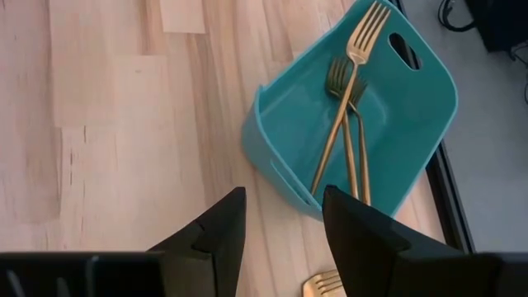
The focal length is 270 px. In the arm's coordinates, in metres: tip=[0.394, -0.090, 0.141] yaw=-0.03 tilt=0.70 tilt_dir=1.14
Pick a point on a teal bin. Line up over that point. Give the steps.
Teal bin: pixel (407, 104)
Spot straight below the gripper: (222, 212)
Offset right in the image ~ 0.198 m
Offset up in the image ~ 0.121 m
Image right, in the arm's axes = (cos(yaw), sin(yaw)) = (cos(-0.03), sin(-0.03)) = (1.000, -0.030)
Image up, in the arm's axes = (-sin(yaw), cos(yaw)) = (0.030, 1.000)
Move = offset right * image right + offset up * image up = 0.198 * (1.000, -0.030) + 0.121 * (0.030, 1.000) = (0.202, 0.115) m
Goal = tip + move = (0.394, -0.090) + (0.202, 0.115) = (0.596, 0.025) m
Length of the move = sqrt(0.202**2 + 0.115**2) = 0.232 m
Lined up already (within 0.02 m)? 0.232 >= 0.02, so no
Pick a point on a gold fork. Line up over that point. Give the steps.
Gold fork: pixel (364, 37)
Spot straight below the gripper: (222, 212)
Offset right in the image ~ 0.127 m
Offset up in the image ~ 0.175 m
Image right, in the arm's axes = (cos(yaw), sin(yaw)) = (cos(-0.03), sin(-0.03)) = (1.000, -0.030)
Image up, in the arm's axes = (-sin(yaw), cos(yaw)) = (0.030, 1.000)
Move = offset right * image right + offset up * image up = 0.127 * (1.000, -0.030) + 0.175 * (0.030, 1.000) = (0.132, 0.171) m
Goal = tip + move = (0.394, -0.090) + (0.132, 0.171) = (0.526, 0.081) m
Length of the move = sqrt(0.132**2 + 0.171**2) = 0.216 m
Lined up already (within 0.02 m)? 0.216 >= 0.02, so no
